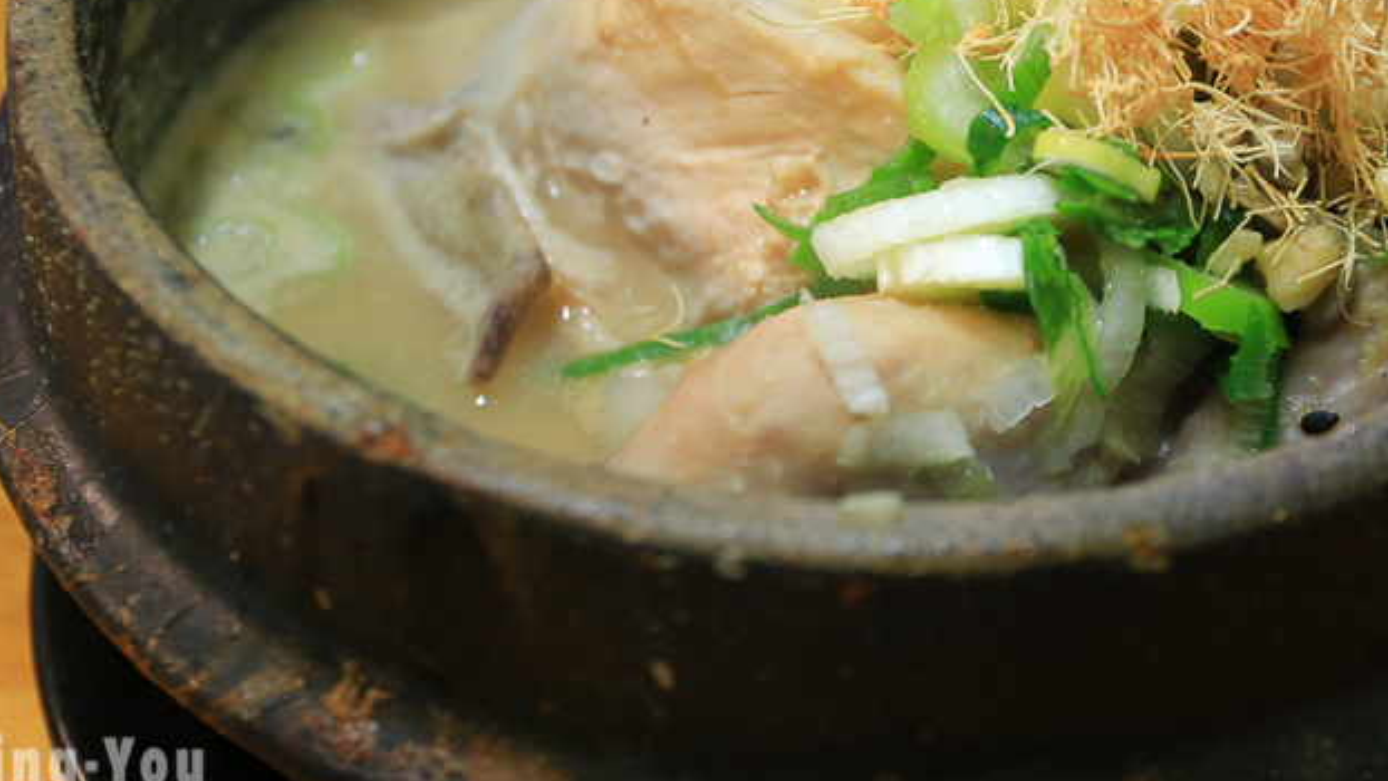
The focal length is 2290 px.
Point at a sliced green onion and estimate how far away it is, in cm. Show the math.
Position in the image: (675, 342)
Opposite edges: (563, 375), (797, 304)
Span in pixels = √((797 - 563)² + (375 - 304)²) = 245 px
Real span ≈ 2.7 cm
Distance from the camera = focal length · real span / span in pixels = 2290 · 2.7 / 245 = 25.2 cm
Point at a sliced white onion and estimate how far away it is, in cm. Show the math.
Position in the image: (929, 219)
Opposite edges: (815, 251), (1056, 184)
Span in pixels = √((1056 - 815)² + (251 - 184)²) = 250 px
Real span ≈ 2.6 cm
Distance from the camera = focal length · real span / span in pixels = 2290 · 2.6 / 250 = 23.8 cm
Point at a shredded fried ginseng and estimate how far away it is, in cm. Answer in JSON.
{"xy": [1168, 1], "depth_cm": 23.7}
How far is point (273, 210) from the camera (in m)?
0.290
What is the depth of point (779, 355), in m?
0.227
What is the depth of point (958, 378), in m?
0.226
